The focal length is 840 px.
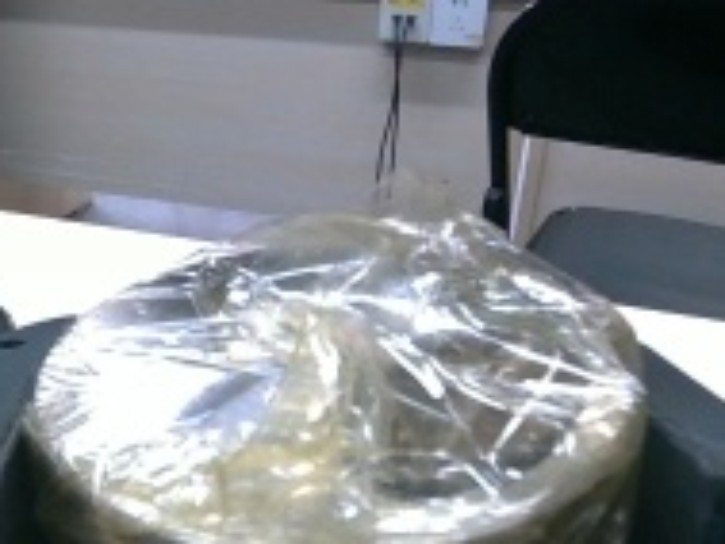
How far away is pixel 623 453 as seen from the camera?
0.074 meters

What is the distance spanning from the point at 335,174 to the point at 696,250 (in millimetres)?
696

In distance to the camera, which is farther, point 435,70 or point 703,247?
point 435,70

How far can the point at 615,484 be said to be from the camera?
0.074 meters

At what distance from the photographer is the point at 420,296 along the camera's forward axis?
0.090m

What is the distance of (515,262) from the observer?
0.097m

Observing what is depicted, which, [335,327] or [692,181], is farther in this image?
[692,181]

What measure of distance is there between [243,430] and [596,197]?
151.5 cm

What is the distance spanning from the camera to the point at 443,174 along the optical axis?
5.222ft

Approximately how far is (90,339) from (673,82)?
2.886ft

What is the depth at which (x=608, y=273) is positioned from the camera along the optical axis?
3.524 ft

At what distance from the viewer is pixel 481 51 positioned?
1.498 m

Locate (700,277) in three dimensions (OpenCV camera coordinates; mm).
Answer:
(400, 10, 1080)

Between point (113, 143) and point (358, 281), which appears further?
point (113, 143)

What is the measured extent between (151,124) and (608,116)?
3.402 feet

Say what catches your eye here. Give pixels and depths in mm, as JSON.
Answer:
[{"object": "wrapped jar", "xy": [339, 446], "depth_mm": 69}]

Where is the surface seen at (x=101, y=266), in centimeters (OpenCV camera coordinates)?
(-16.4, -0.4, 51.0)

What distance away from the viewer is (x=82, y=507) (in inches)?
2.58
